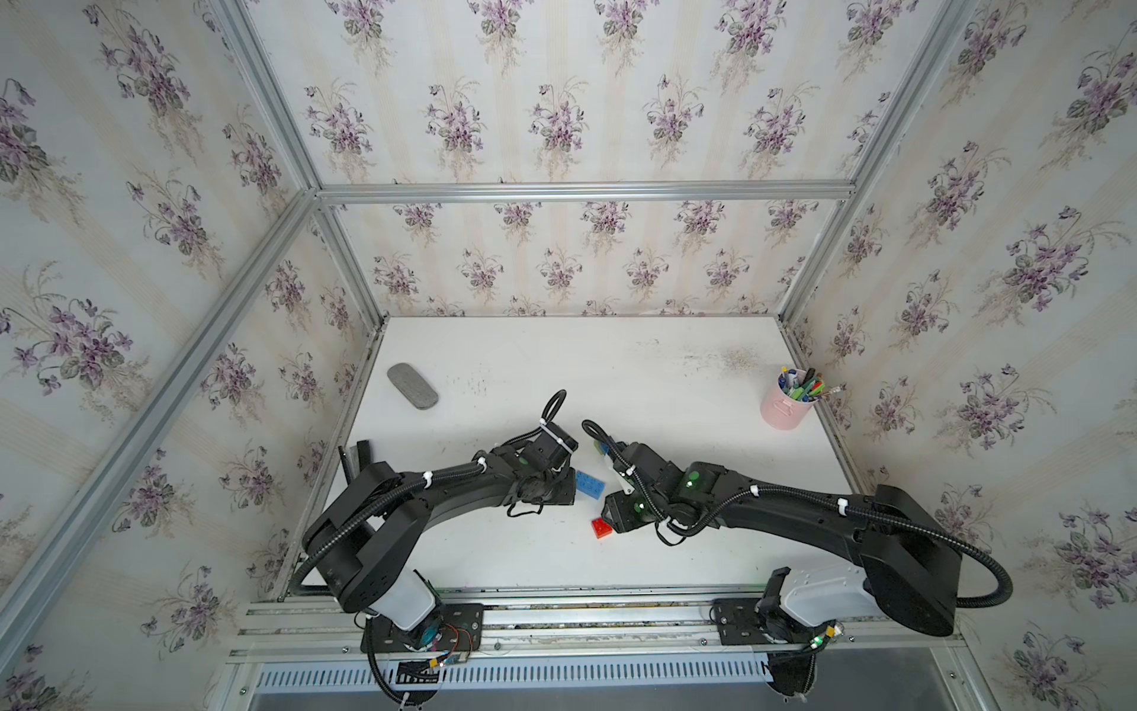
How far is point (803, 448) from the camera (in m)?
0.98
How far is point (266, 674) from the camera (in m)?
0.70
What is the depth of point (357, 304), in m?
1.16
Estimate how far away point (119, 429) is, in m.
0.55
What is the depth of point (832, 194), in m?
0.98
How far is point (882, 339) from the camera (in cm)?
93.4
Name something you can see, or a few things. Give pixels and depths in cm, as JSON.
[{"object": "pink pen cup", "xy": [780, 410], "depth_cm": 94.5}, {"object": "aluminium enclosure frame", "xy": [108, 487], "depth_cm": 50.4}, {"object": "pens in cup", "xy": [794, 383], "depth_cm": 96.3}, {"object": "black stapler", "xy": [356, 459], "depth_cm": 91.4}]
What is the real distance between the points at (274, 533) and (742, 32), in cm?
127.3
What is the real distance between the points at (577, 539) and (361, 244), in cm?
85.4
